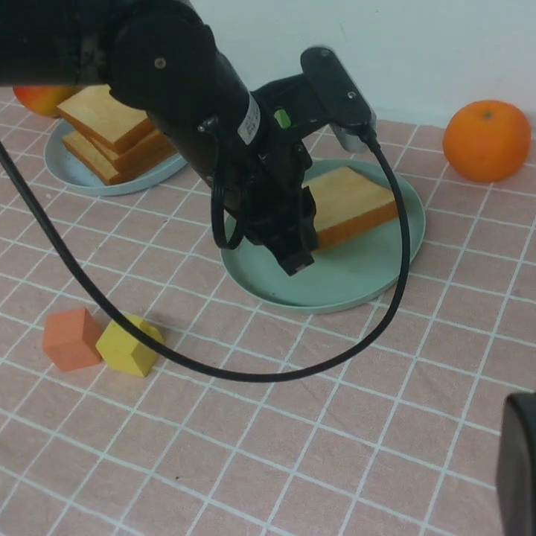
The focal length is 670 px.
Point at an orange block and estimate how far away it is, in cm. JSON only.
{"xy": [72, 330], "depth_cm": 55.6}
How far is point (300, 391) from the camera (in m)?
0.520
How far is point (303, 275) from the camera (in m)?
0.593
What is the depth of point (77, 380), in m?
0.566
